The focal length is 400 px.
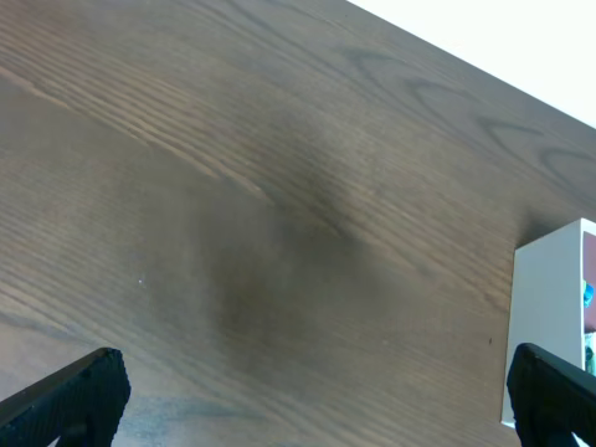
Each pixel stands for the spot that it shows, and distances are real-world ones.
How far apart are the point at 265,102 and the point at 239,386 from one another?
0.980ft

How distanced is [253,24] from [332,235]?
29.1 centimetres

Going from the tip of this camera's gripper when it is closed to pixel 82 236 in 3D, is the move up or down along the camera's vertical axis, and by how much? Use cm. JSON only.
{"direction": "up", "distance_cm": 2.3}

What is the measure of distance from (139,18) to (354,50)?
26.3cm

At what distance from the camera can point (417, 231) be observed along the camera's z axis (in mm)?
435

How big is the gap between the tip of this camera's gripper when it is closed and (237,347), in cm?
26.6

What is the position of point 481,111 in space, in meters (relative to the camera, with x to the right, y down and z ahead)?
(0.248, -0.152, 0.536)

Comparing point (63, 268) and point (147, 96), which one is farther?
point (147, 96)

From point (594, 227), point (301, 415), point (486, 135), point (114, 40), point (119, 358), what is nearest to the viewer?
point (119, 358)

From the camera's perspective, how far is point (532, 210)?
485mm

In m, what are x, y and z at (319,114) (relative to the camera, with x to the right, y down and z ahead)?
(0.026, -0.126, 0.469)

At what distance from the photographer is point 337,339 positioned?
367mm

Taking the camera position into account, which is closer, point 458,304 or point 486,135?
point 458,304

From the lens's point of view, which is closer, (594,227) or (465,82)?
(594,227)

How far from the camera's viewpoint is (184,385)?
1.064 feet

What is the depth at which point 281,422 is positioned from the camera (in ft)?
1.082

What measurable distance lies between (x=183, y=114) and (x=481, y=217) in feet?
1.156

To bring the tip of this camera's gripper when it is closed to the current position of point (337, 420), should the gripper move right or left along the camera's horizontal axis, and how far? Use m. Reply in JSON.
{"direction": "right", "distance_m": 0.032}

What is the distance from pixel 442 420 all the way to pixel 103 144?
0.408 m

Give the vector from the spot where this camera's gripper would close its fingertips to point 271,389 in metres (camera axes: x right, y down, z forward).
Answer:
(-0.024, 0.105, 0.243)

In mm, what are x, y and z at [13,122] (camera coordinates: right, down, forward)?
(-265, -94, 379)

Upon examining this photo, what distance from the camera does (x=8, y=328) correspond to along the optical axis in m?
0.312

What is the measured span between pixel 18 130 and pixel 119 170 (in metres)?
0.098

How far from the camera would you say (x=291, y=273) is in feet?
1.256

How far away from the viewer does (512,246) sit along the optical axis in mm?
456

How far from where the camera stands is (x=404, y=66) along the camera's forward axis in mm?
536

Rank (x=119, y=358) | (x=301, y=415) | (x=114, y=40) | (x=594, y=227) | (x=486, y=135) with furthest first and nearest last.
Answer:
1. (x=486, y=135)
2. (x=114, y=40)
3. (x=594, y=227)
4. (x=301, y=415)
5. (x=119, y=358)
